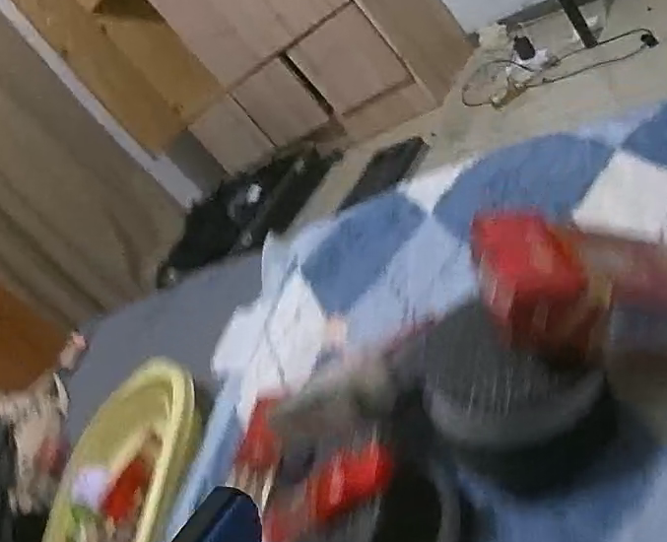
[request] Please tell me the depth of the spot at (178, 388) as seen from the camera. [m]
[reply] 0.505
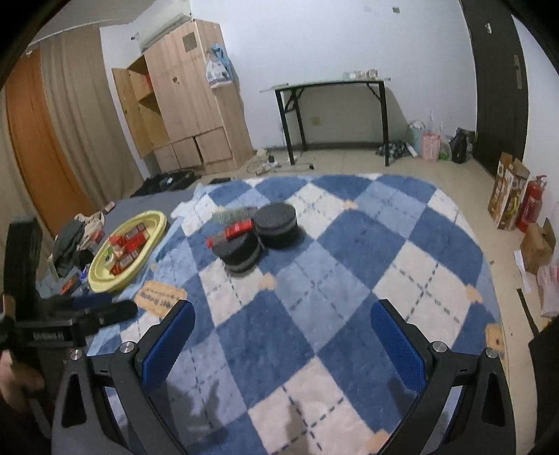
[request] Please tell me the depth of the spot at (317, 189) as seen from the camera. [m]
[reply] 0.452
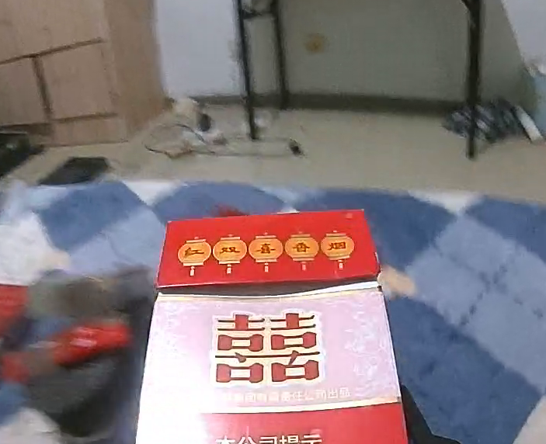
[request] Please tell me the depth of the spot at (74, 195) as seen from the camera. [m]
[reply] 0.503
